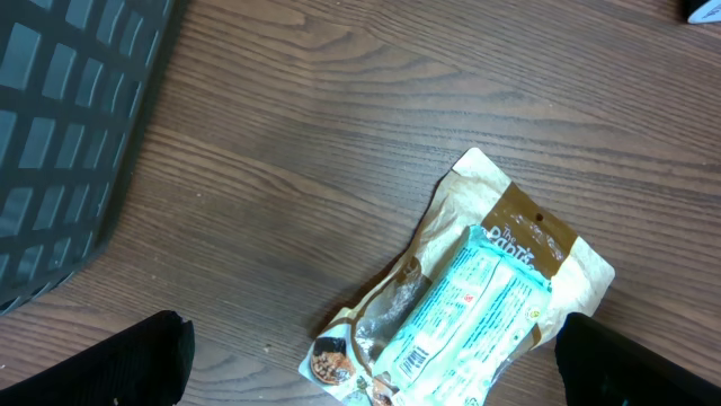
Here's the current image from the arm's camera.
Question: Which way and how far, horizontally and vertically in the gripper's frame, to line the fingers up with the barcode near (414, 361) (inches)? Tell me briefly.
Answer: Shift 1.5 in right and 5.5 in down.

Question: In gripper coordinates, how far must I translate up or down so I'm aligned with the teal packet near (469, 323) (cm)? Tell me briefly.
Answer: You'd move 11.2 cm down.

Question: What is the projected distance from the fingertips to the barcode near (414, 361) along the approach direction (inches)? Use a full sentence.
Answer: The remaining forward travel before the fingers are even with the barcode near (414, 361) is 4.3 in.

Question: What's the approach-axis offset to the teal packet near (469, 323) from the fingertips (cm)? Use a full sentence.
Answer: The gripper's remaining advance to be level with the teal packet near (469, 323) is 11.9 cm.

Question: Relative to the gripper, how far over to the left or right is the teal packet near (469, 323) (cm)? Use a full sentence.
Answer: The TCP must translate sideways to align with the teal packet near (469, 323), by 7.4 cm right.

